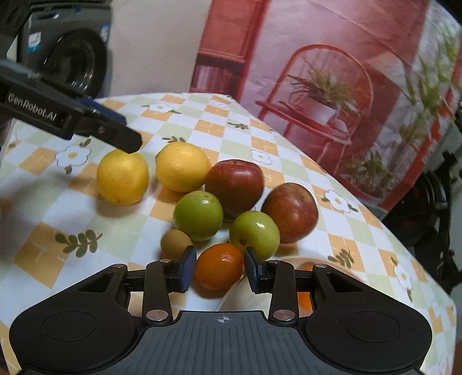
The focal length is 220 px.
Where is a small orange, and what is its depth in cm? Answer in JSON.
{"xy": [220, 264], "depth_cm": 13.6}
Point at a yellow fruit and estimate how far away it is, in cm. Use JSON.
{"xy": [122, 173], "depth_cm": 18.2}
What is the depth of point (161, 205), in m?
0.23
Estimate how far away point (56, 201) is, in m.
0.19
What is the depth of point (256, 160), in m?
0.35
